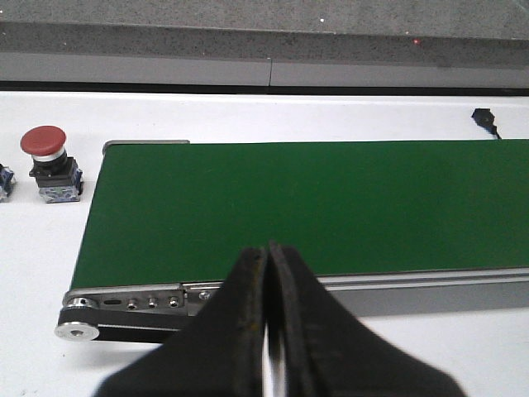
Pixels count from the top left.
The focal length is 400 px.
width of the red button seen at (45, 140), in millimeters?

38 millimeters or so.

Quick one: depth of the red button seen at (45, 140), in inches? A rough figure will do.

Roughly 15 inches.

